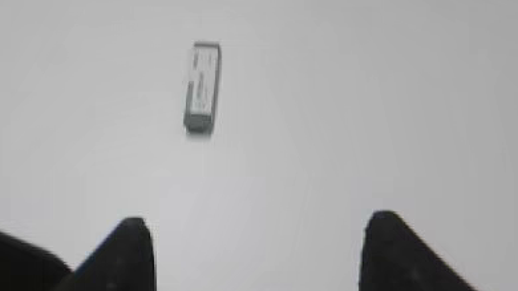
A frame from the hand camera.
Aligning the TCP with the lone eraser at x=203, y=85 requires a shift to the left.
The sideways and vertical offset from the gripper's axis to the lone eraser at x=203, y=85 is 0.03 m left and 0.06 m down.
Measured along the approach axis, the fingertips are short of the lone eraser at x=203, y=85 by 0.25 m.
